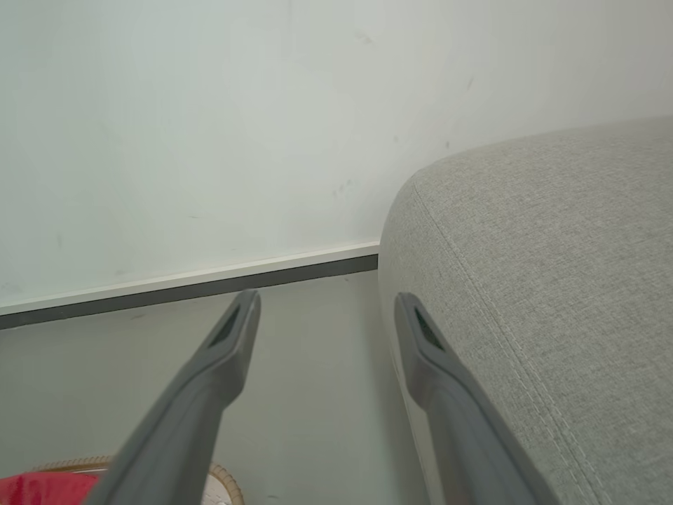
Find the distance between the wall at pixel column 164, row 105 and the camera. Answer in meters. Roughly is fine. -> 0.54
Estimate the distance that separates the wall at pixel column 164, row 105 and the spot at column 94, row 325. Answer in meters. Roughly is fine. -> 0.51
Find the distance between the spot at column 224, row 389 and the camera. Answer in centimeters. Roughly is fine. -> 8
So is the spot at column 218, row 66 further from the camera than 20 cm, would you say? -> yes
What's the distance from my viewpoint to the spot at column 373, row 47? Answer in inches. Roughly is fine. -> 20
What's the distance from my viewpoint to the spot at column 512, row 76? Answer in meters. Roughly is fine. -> 0.55
